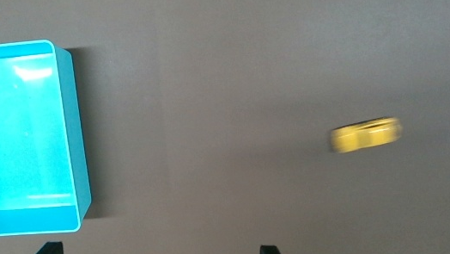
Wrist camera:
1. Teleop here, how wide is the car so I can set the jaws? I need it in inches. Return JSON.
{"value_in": 1.9}
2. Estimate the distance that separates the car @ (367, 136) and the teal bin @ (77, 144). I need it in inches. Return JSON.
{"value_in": 20.8}
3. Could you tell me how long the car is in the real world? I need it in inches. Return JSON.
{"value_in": 5.3}
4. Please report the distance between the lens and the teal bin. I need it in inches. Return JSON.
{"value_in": 24.2}
